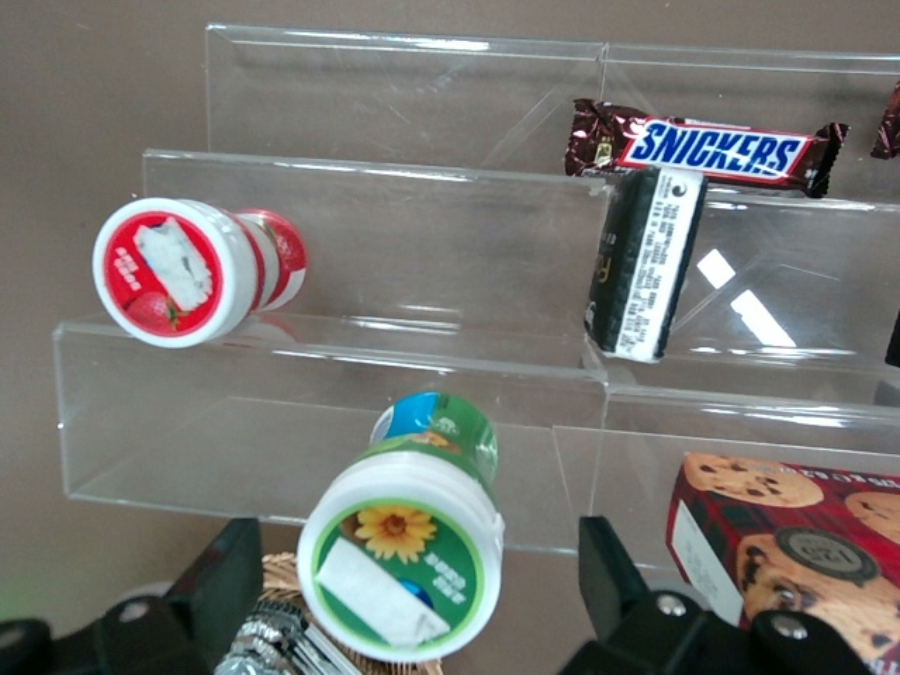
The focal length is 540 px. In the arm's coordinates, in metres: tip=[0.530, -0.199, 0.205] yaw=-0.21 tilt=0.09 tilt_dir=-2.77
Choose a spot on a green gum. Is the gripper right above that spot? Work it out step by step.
Green gum: at (407, 570)
Where the gripper would land: (422, 524)
Gap right in the picture ≈ -0.001 m
Gap up in the picture ≈ -0.003 m
Picture right, in the arm's axes = (cos(yaw), sin(yaw)) = (cos(-0.21), sin(-0.21)) = (0.978, -0.208)
Picture up, in the arm's axes = (-sin(yaw), cos(yaw)) = (0.208, 0.978)
Move = gap right × picture right + gap up × picture up = -0.001 × (0.978, -0.208) + (-0.003) × (0.208, 0.978) = (-0.002, -0.003) m
New position = tip + move = (0.530, -0.199) + (-0.002, -0.003) = (0.528, -0.202) m
Distance to move = √((-0.002)² + (-0.003)²) = 0.004 m
Lined up (within 0.02 m)? 0.004 < 0.02, so yes
